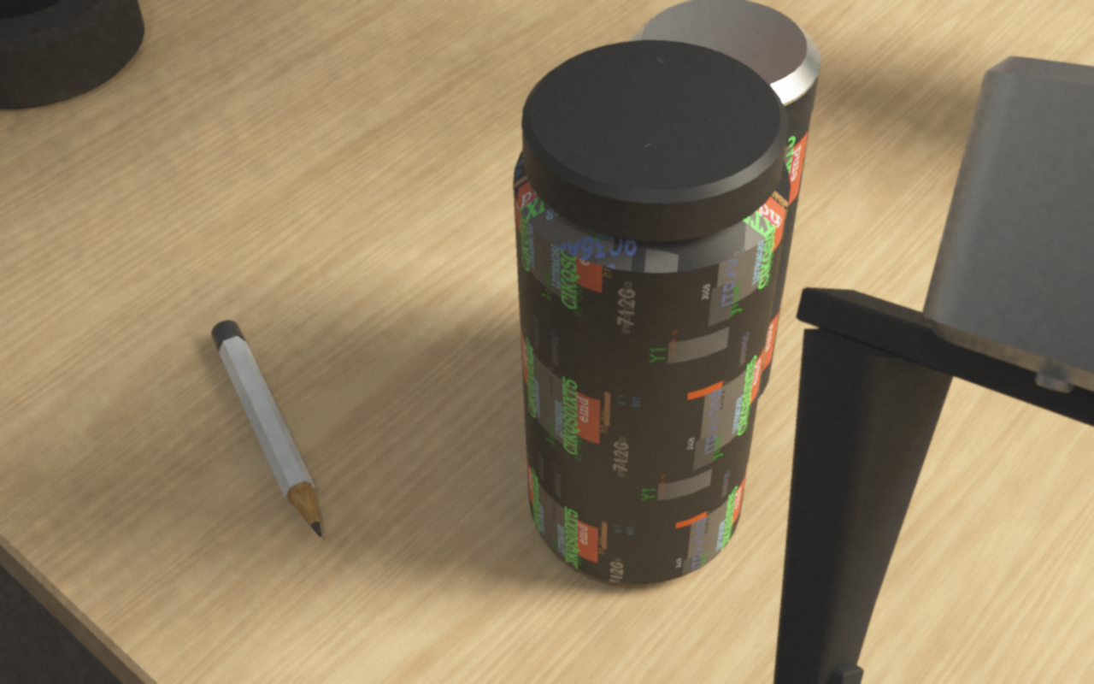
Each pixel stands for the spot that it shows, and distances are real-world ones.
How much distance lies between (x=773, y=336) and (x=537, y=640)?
0.123 metres

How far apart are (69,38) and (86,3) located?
0.80 inches

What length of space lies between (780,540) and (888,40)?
28.6 centimetres

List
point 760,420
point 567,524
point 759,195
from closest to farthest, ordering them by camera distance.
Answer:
point 759,195
point 567,524
point 760,420

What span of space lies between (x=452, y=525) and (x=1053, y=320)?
10.08 inches

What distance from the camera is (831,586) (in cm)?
20.9

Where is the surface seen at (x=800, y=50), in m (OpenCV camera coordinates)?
(0.068, -0.079, 0.341)

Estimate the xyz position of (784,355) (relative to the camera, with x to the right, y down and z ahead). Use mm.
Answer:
(84, 5, 447)

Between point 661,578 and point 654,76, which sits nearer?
point 654,76

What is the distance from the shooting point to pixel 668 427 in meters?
0.324

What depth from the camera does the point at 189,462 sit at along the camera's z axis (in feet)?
1.373

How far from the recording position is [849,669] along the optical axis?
21.4 centimetres

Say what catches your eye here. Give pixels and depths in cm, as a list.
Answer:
- jar [645, 299]: 29.0 cm

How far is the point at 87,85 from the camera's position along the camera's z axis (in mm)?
558

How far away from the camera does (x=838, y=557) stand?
207 mm

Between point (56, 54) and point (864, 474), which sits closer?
point (864, 474)

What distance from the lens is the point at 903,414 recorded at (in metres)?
0.205

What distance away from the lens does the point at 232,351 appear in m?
0.440
